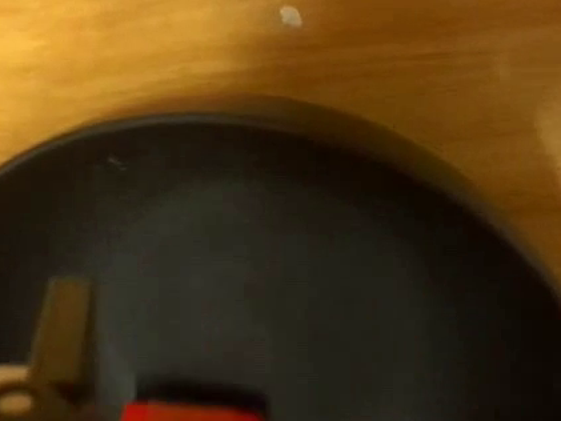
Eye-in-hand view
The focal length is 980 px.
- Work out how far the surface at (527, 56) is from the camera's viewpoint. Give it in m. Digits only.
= 0.238
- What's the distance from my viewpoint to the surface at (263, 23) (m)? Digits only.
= 0.243
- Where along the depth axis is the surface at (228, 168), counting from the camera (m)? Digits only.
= 0.250
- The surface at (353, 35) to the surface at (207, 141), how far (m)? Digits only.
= 0.044
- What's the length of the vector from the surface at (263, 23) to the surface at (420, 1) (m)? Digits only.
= 0.037
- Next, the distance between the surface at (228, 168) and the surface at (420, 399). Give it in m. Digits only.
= 0.082
